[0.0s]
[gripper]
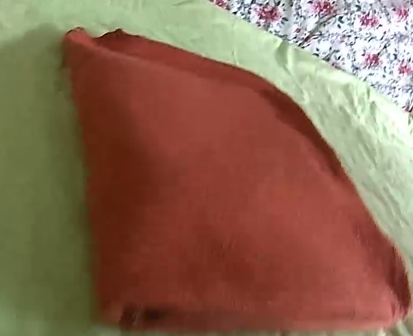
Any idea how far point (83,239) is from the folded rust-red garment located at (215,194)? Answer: 7.6 centimeters
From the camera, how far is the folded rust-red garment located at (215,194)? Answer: 20.6 centimeters
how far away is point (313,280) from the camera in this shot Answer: 19.8 centimeters
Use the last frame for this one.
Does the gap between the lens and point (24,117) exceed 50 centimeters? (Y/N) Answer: N
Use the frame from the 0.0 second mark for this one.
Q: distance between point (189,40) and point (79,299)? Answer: 47.2 centimeters
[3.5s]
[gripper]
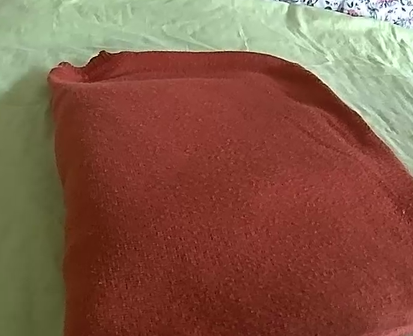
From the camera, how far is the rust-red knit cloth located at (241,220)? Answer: 18.1 centimeters
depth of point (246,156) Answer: 22.2 centimeters
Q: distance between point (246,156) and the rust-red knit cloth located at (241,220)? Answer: 5.2 centimeters
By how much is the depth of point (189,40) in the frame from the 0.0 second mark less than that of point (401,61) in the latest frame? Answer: 8.6 centimeters
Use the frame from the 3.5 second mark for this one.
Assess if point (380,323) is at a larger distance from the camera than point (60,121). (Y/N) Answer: N
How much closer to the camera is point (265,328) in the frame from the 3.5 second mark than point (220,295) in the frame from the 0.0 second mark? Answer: 2.2 centimeters
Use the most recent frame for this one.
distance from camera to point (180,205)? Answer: 18.1 centimeters
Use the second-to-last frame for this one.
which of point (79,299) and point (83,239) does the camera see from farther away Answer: point (83,239)
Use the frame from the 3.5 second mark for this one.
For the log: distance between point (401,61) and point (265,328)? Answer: 67.4 centimeters
